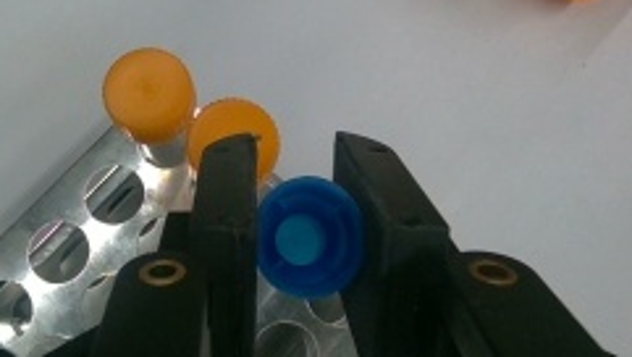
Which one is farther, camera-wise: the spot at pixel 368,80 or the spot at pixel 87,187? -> the spot at pixel 368,80
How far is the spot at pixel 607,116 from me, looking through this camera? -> about 27.5 centimeters
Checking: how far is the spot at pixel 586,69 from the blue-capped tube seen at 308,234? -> about 23.5 centimeters
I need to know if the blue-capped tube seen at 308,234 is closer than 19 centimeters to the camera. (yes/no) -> yes
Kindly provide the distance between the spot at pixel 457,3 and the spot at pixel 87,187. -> about 19.8 centimeters
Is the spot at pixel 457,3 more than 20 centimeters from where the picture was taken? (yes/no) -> yes
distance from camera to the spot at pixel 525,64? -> about 27.7 centimeters
